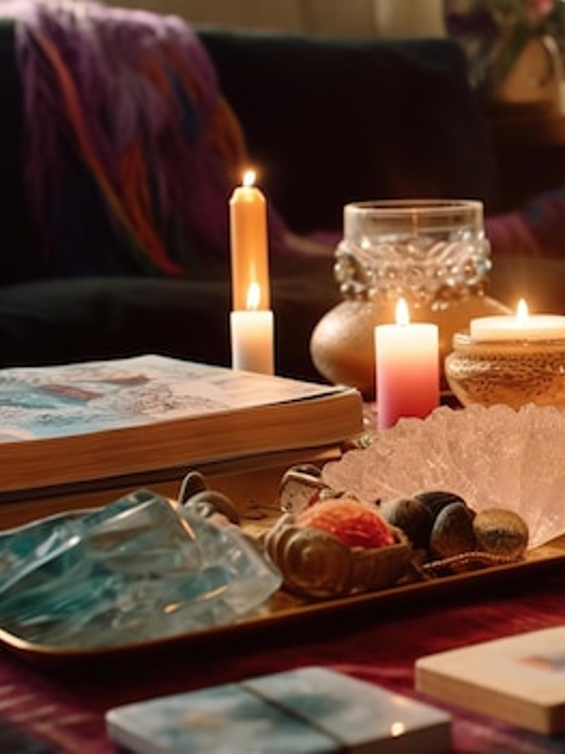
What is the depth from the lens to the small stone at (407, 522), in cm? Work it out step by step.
Opposite edges: (384, 505), (428, 548)
Actual size parallel to the image plane ≈ 2.9 cm
Apparent size = √((428 − 384)² + (548 − 505)²) = 62 px
Focal length ≈ 1700 px
Depth = focal length × actual size / apparent size = 1700 × 2.9 / 62 = 79.5 cm
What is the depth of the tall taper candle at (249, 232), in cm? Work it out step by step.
Opposite edges: (247, 169), (250, 310)
Actual size parallel to the image plane ≈ 11.2 cm
Apparent size = √((250 − 247)² + (310 − 169)²) = 141 px
Depth = focal length × actual size / apparent size = 1700 × 11.2 / 141 = 135.0 cm
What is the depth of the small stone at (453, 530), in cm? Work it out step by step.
Opposite edges: (452, 502), (452, 557)
Actual size parallel to the image plane ≈ 2.6 cm
Apparent size = 557 − 502 = 55 px
Depth = focal length × actual size / apparent size = 1700 × 2.6 / 55 = 80.4 cm
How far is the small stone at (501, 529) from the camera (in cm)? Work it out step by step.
Opposite edges: (473, 532), (529, 532)
Actual size parallel to the image plane ≈ 2.7 cm
Apparent size = 529 − 473 = 56 px
Depth = focal length × actual size / apparent size = 1700 × 2.7 / 56 = 82.0 cm
